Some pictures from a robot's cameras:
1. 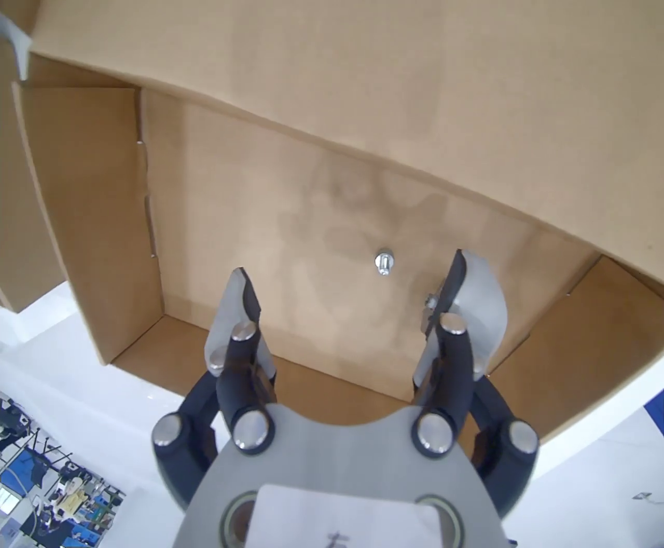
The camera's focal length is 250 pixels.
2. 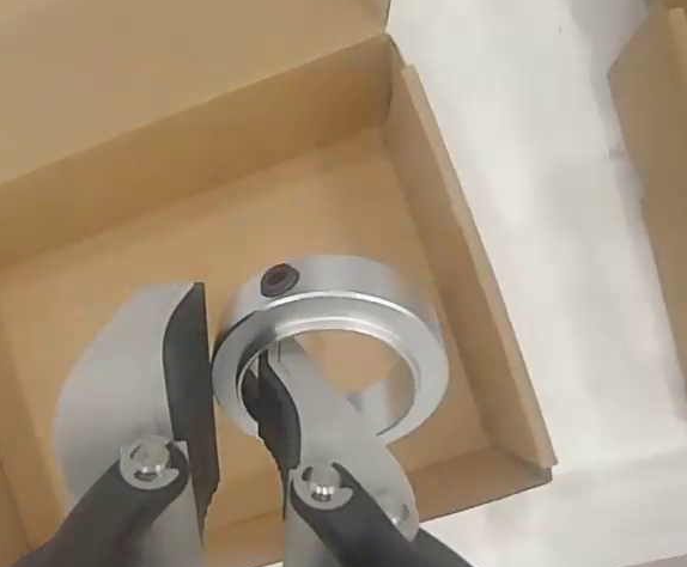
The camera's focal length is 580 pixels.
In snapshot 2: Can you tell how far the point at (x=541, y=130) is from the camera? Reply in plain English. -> Estimated at 36.5 centimetres.
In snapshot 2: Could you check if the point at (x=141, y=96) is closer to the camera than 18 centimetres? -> No.
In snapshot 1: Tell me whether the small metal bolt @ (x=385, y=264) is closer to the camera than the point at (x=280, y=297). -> Yes.
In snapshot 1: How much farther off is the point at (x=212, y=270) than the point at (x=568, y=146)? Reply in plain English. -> Estimated 12.5 centimetres.
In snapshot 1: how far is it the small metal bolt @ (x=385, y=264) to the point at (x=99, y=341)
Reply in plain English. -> That's roughly 22.1 centimetres.
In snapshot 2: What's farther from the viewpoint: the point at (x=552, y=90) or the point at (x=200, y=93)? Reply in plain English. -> The point at (x=552, y=90), it's more distant.
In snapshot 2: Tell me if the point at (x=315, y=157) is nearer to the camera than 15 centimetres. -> No.
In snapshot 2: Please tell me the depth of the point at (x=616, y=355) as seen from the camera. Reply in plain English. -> About 34.9 centimetres.
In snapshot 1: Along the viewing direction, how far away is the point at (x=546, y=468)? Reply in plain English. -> The depth is 28.1 centimetres.
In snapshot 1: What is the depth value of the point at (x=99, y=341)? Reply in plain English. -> Looks like 17.2 centimetres.
